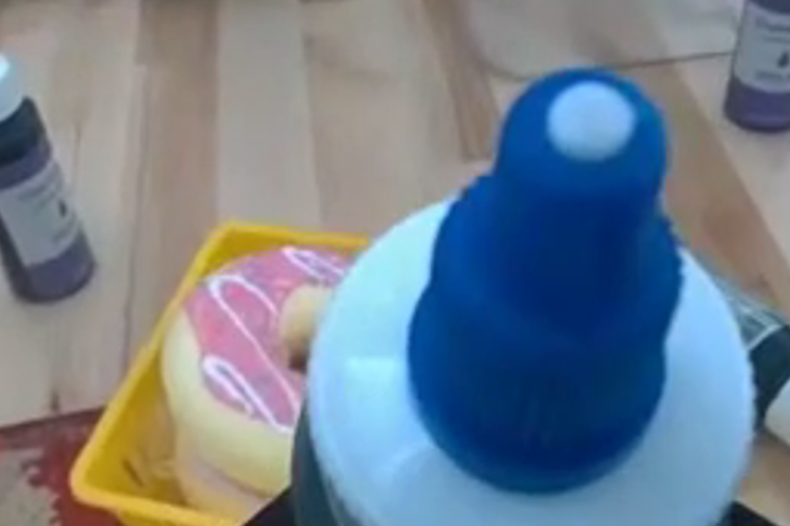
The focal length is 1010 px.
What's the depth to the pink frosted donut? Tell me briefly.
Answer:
It's about 27.4 centimeters away.
